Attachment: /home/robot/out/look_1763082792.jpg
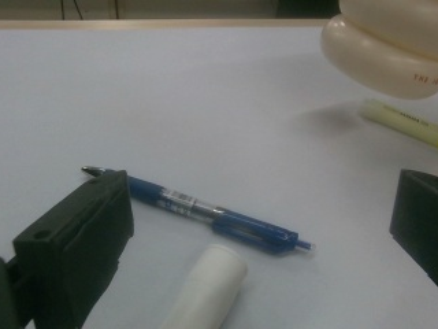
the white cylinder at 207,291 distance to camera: 128 millimetres.
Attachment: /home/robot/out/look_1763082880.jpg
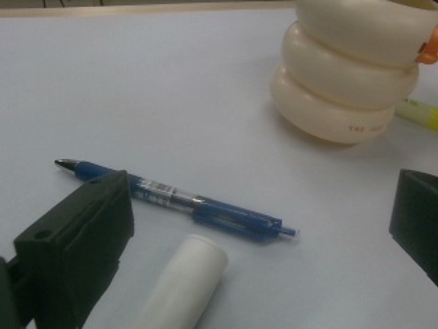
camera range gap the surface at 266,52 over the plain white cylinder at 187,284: 233 millimetres.
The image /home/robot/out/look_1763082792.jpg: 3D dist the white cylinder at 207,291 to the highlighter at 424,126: 276 millimetres.
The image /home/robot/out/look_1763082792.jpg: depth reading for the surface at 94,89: 276 millimetres.
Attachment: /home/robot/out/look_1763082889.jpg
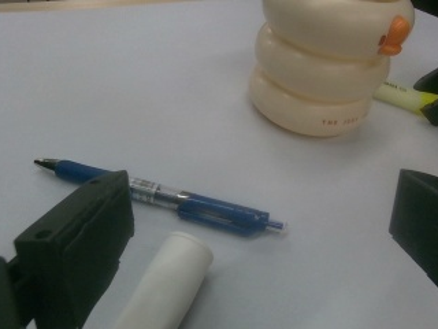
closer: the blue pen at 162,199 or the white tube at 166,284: The white tube.
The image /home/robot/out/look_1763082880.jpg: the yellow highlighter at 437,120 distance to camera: 270 millimetres.
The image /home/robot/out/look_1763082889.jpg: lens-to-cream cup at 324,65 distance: 188 millimetres.
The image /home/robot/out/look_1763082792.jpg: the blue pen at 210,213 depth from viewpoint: 177 millimetres.
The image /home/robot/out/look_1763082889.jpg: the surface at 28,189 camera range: 174 millimetres.
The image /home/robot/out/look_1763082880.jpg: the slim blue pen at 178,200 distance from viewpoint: 172 millimetres.
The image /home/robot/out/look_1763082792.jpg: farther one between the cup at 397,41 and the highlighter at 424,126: The highlighter.
